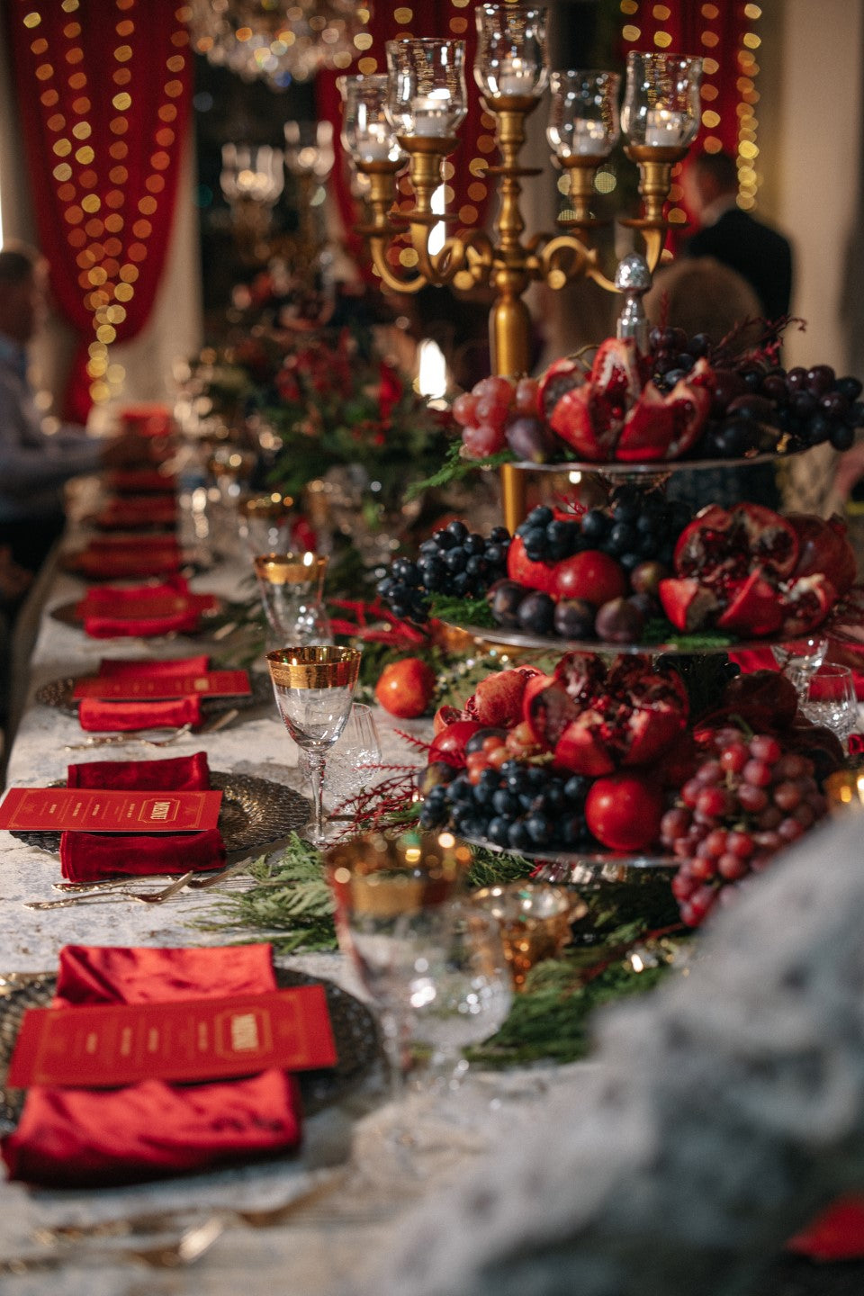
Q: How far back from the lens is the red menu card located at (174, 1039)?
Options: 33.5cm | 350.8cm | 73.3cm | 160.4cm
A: 160.4cm
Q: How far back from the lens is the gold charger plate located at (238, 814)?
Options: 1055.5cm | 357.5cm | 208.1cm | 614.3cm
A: 208.1cm
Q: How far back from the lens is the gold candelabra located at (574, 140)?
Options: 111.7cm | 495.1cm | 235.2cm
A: 235.2cm
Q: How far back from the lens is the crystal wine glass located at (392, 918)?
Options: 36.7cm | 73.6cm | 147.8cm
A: 147.8cm
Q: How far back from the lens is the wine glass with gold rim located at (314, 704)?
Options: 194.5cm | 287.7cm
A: 194.5cm
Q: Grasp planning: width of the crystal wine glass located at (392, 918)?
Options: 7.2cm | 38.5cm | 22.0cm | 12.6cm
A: 7.2cm
